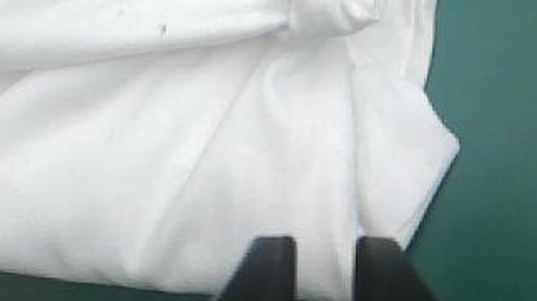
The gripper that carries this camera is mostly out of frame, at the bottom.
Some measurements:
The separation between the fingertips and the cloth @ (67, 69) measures 19.6 centimetres.
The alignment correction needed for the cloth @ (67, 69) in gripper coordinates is 9.0 centimetres to the left and 2.7 centimetres down.
